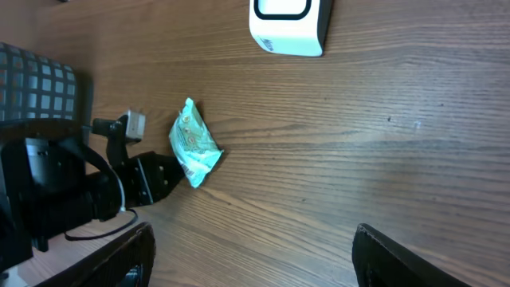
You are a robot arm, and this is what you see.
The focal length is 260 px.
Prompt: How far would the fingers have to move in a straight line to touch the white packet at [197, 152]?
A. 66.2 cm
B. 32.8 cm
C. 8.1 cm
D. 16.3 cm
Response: B

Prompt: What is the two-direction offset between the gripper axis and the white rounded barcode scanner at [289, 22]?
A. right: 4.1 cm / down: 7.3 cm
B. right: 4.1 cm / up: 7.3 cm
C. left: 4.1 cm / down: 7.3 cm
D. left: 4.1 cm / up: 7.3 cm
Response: B

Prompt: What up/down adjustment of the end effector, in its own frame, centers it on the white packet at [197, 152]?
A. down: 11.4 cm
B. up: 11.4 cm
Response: A

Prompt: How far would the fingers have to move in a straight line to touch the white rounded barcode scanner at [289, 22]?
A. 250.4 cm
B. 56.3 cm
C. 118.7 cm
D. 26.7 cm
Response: D

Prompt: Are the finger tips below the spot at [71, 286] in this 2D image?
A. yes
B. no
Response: B

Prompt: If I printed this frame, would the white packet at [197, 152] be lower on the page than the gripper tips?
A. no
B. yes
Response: A

